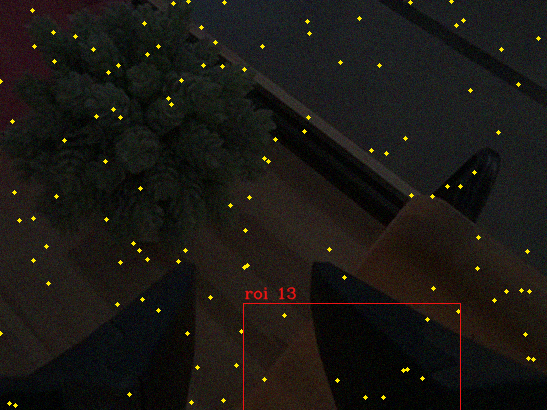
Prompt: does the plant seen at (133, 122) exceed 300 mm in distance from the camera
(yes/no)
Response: no

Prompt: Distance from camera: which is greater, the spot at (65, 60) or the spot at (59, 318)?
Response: the spot at (59, 318)

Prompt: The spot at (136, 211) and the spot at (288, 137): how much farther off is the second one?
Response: 148 mm

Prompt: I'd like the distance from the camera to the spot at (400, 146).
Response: 1490 mm

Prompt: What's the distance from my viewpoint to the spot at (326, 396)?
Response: 296 mm

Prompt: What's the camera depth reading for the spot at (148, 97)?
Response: 221 mm

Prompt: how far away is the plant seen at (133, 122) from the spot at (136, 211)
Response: 45 mm

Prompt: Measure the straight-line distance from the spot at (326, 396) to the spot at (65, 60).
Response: 257 mm

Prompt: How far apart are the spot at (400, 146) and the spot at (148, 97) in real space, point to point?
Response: 1355 mm

